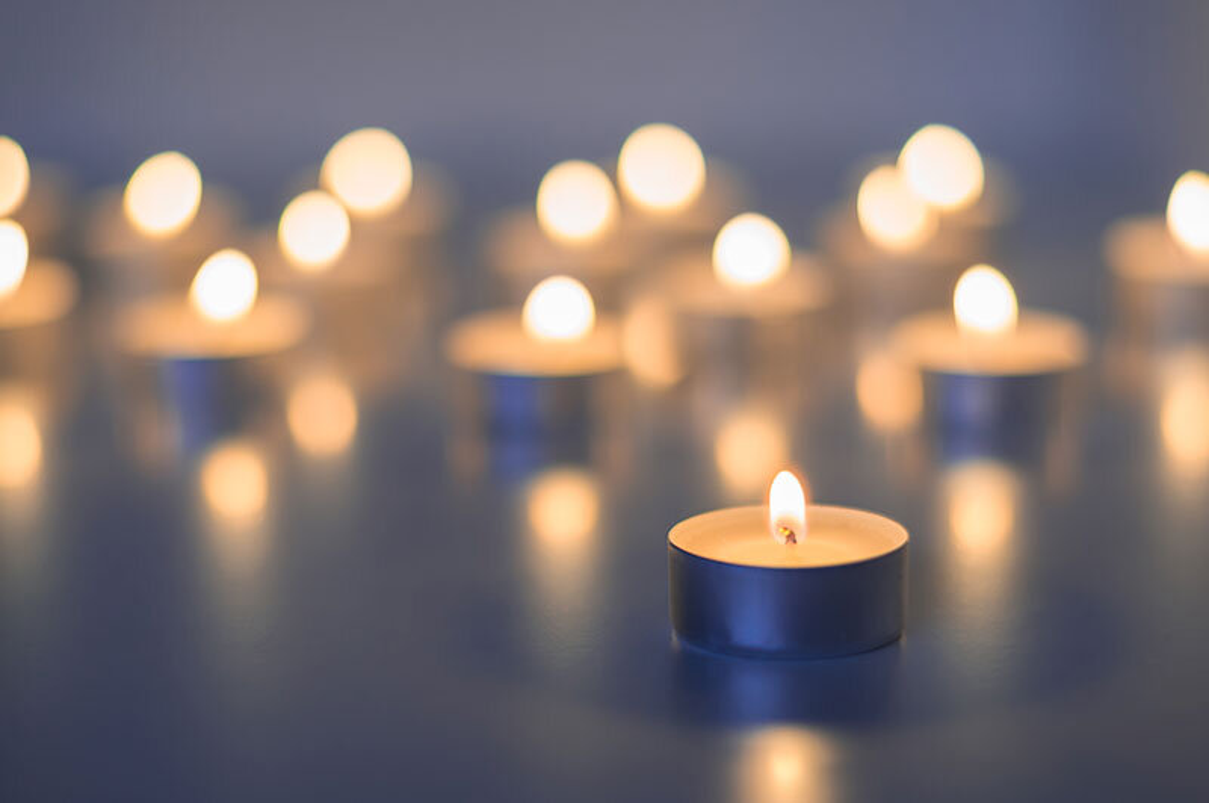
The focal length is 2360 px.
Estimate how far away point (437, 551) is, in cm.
44.5
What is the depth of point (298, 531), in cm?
45.8
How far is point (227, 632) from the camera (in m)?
0.402
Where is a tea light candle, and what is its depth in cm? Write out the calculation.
Location: (786, 578)
Opposite edges: (668, 578), (904, 578)
Size in the image = 904 - 668 = 236 px
Physical size ≈ 3.8 cm
Depth = focal length * physical size / size in the image = 2360 * 3.8 / 236 = 38.0 cm
